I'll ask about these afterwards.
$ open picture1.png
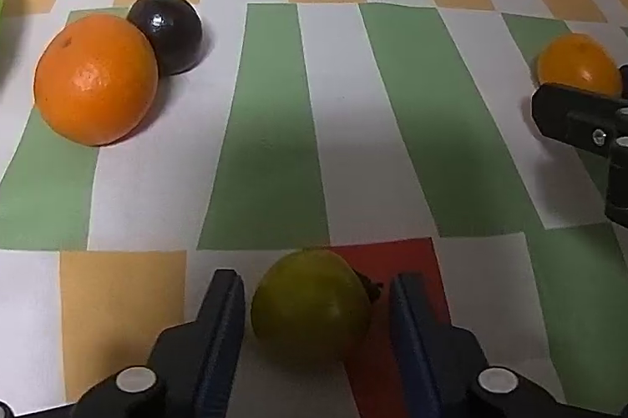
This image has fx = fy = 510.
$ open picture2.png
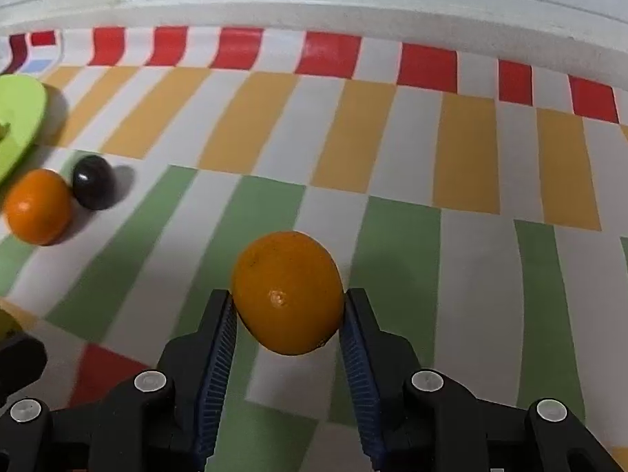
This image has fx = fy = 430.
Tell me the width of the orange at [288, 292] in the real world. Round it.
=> roughly 0.03 m
